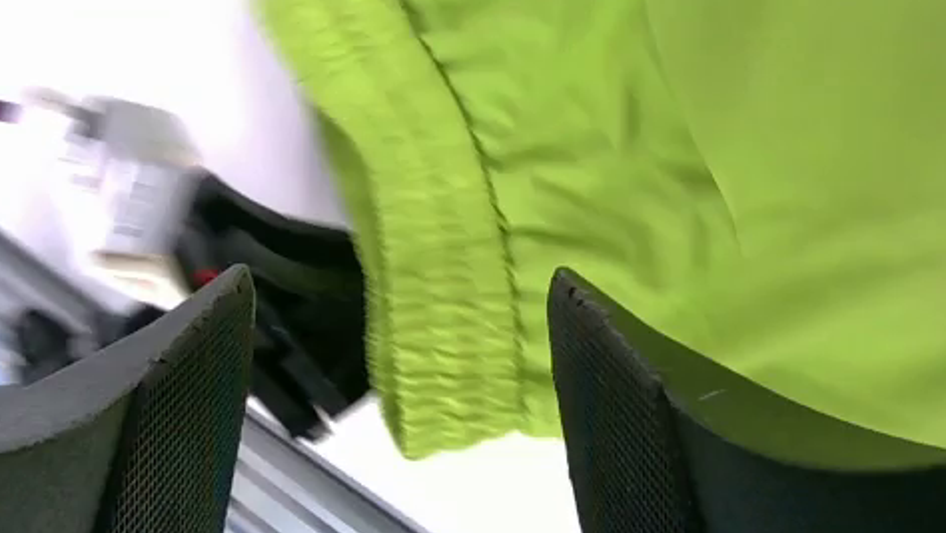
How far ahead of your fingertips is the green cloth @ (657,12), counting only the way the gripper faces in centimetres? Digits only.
15.8
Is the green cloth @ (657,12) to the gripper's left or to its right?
right
